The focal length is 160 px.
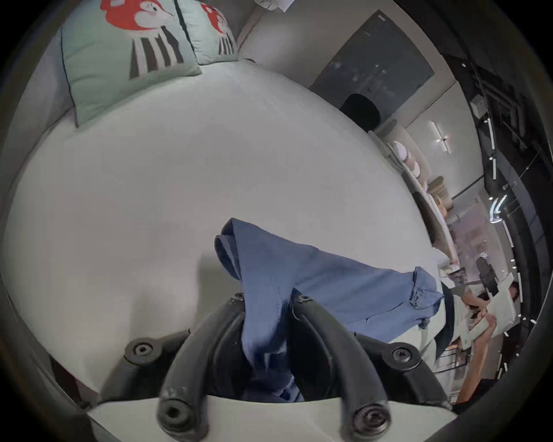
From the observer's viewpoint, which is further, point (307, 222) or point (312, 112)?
point (312, 112)

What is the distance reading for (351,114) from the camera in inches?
60.07

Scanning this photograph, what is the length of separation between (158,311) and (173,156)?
0.196m

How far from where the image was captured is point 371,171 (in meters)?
0.568

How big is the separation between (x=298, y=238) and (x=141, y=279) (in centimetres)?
19.9

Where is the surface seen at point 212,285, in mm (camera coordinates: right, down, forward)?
(-66, 67, 151)

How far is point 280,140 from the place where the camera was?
0.331m

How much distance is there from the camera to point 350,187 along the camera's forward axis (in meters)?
0.384

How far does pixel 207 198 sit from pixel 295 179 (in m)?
0.161

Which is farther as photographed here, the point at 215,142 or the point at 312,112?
the point at 312,112

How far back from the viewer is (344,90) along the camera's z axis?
1951mm

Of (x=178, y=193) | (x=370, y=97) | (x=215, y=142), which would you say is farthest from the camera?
(x=370, y=97)

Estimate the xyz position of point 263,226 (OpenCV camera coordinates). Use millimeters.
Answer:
(-18, 7, 211)

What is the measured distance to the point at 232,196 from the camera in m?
0.209

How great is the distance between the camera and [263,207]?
0.737 feet

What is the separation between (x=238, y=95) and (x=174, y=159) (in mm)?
321

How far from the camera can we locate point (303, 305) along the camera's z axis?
0.081 metres

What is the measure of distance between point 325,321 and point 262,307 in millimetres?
37

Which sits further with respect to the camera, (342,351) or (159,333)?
(159,333)

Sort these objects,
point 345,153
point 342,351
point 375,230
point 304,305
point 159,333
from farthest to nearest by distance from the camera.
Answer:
point 345,153
point 375,230
point 159,333
point 304,305
point 342,351

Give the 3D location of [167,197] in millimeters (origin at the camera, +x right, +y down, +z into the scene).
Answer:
(-131, -28, 166)

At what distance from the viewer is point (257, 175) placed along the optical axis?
0.248 m

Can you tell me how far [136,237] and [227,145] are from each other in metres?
0.197
